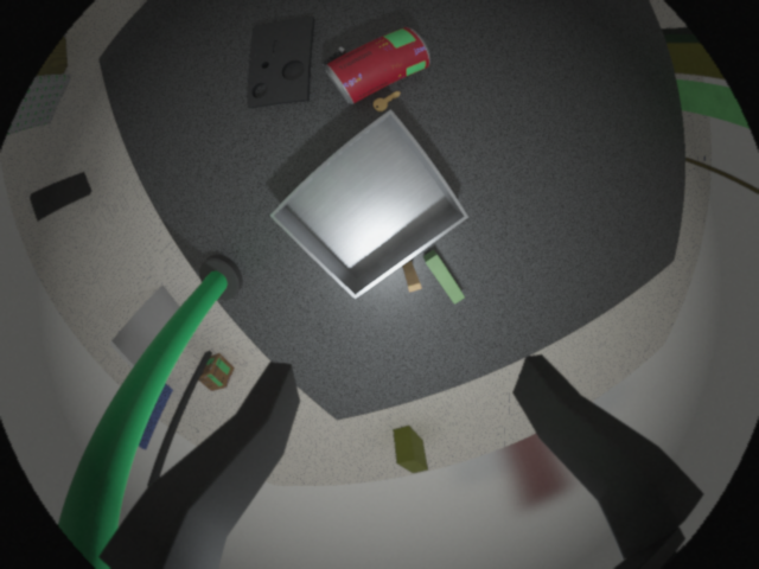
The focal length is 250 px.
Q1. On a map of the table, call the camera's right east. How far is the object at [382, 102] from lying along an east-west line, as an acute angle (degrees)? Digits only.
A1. 36

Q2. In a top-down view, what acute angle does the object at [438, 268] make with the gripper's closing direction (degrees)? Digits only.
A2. 53

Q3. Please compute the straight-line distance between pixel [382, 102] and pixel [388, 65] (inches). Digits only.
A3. 3

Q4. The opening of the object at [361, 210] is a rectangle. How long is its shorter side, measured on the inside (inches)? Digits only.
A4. 7

